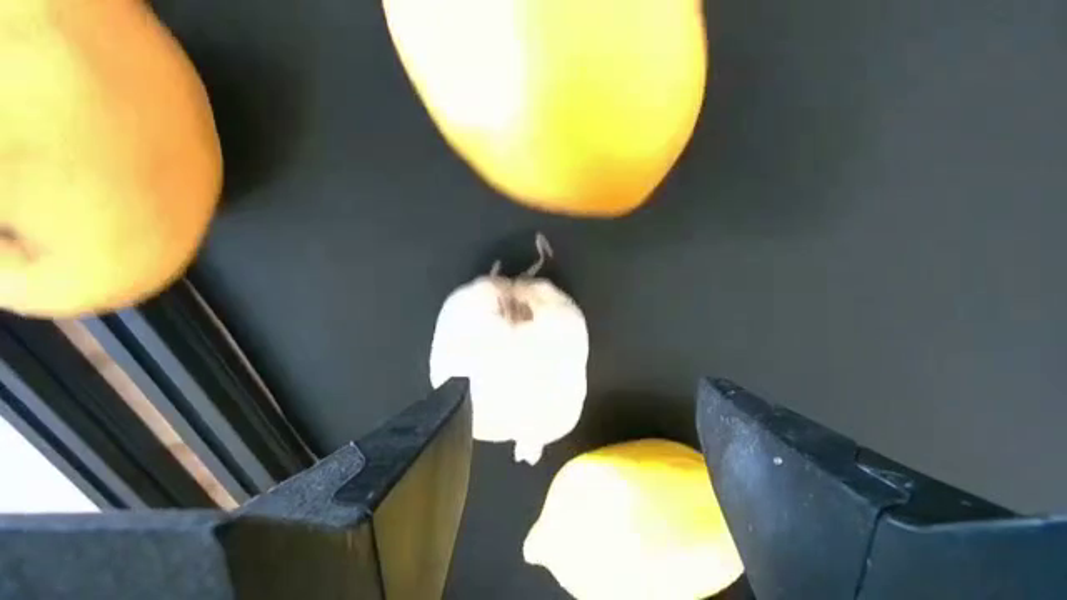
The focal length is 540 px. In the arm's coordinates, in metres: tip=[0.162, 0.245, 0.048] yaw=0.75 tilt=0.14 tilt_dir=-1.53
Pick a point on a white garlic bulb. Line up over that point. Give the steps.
White garlic bulb: pixel (509, 354)
Where the gripper would land: (589, 317)
Error right in the picture ≈ -0.020 m
Error up in the picture ≈ -0.004 m
Picture right, in the arm's axes = (cos(yaw), sin(yaw)) = (cos(0.75), sin(0.75)) = (0.732, 0.682)
Picture up, in the arm's axes = (-sin(yaw), cos(yaw)) = (-0.682, 0.732)
Move = error right * picture right + error up * picture up = -0.020 * (0.732, 0.682) + (-0.004) * (-0.682, 0.732) = (-0.012, -0.017) m
New position = tip + move = (0.162, 0.245) + (-0.012, -0.017) = (0.150, 0.228) m
Length of the move = sqrt((-0.012)^2 + (-0.017)^2) = 0.021 m
Already lined up (within 0.02 m)? 0.021 >= 0.02, so no
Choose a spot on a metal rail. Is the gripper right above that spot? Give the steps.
Metal rail: pixel (152, 384)
Where the gripper would land: (589, 317)
Error right in the picture ≈ -0.128 m
Error up in the picture ≈ -0.024 m
Picture right, in the arm's axes = (cos(yaw), sin(yaw)) = (cos(0.75), sin(0.75)) = (0.732, 0.682)
Picture up, in the arm's axes = (-sin(yaw), cos(yaw)) = (-0.682, 0.732)
Move = error right * picture right + error up * picture up = -0.128 * (0.732, 0.682) + (-0.024) * (-0.682, 0.732) = (-0.077, -0.105) m
New position = tip + move = (0.162, 0.245) + (-0.077, -0.105) = (0.085, 0.140) m
Length of the move = sqrt((-0.077)^2 + (-0.105)^2) = 0.130 m
Lined up (within 0.02 m)? 0.130 >= 0.02, so no
